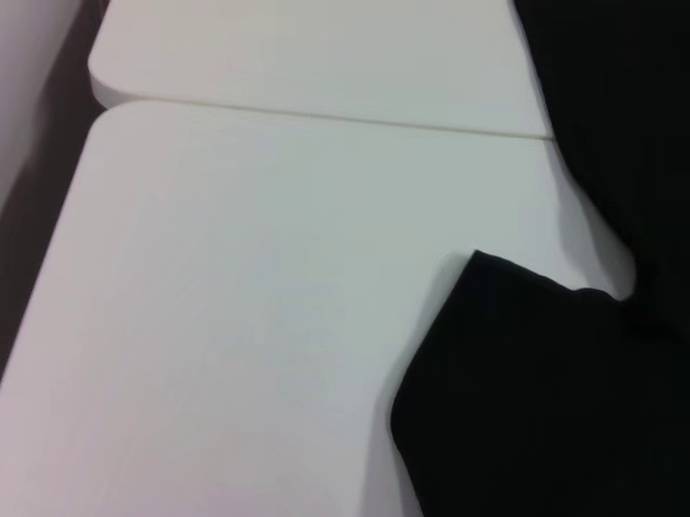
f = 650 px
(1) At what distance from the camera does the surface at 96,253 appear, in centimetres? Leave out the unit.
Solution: 31.5
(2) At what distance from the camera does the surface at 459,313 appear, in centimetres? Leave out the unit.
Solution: 31.5
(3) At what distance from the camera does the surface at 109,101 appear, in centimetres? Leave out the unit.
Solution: 38.8
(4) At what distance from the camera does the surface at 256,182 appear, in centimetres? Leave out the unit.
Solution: 34.6
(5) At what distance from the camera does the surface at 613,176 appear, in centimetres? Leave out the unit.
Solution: 38.2
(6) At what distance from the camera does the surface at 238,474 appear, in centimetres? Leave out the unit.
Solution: 26.3
